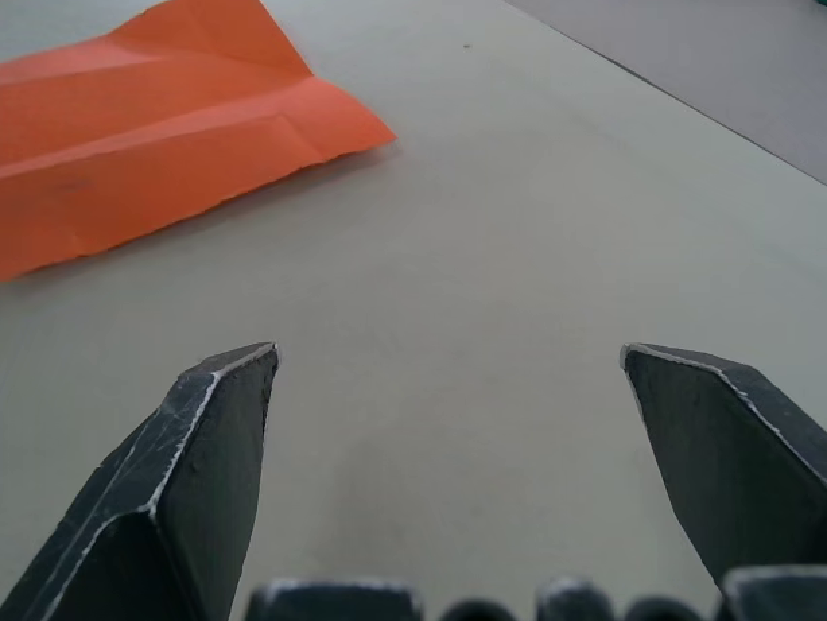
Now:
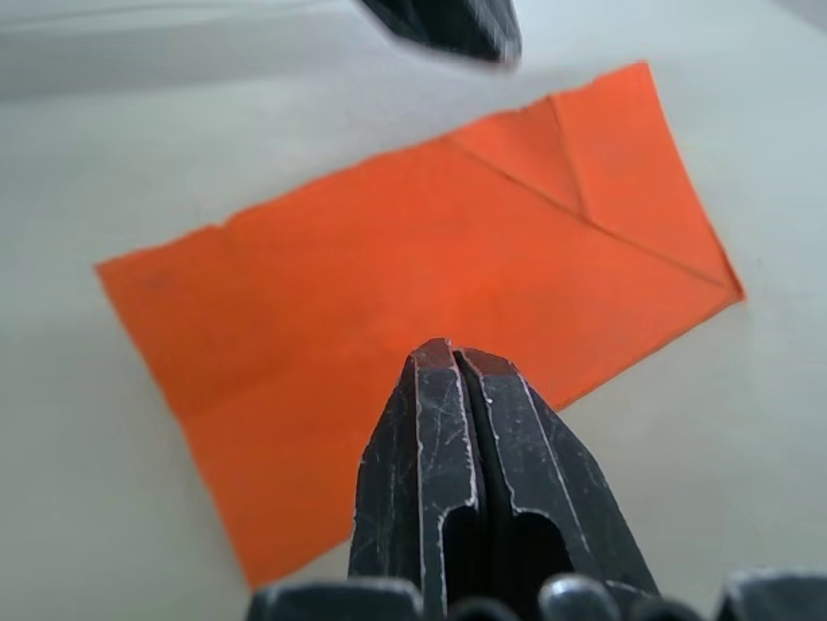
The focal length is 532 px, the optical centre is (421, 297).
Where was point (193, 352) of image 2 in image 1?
out of view
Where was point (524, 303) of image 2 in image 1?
[182, 69]
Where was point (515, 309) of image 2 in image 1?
[175, 72]
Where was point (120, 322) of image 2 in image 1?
out of view
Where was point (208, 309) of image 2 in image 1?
out of view
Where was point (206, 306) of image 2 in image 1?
out of view
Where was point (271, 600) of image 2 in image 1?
on the gripper
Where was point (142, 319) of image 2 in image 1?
out of view
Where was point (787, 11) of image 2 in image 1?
out of view
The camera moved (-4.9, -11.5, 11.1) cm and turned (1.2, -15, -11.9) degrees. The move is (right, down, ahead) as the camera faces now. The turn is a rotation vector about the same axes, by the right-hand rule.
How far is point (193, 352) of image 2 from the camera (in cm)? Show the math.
Same point in image 1: out of view, so can't triangulate
Estimated depth ≈ 13.4 cm
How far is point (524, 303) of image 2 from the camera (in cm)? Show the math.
Same point in image 1: (182, 69)
Lens distortion: small
Without the rotation = (182, 69) rotated by (-1.2, 15, 11.9) degrees = (381, 69)
Parallax in y = 69 - 303 = -234 px
Pixels from centre = 69 - 297 = -228 px
Depth = (focal length × move down - pixels from centre × move ahead) / parallax = (532 × (-11.5) - (-228) × 11.1) / (-234) = (-6118 - (-2530.8)) / (-234) = -3587.2 / (-234) = 15.3 cm
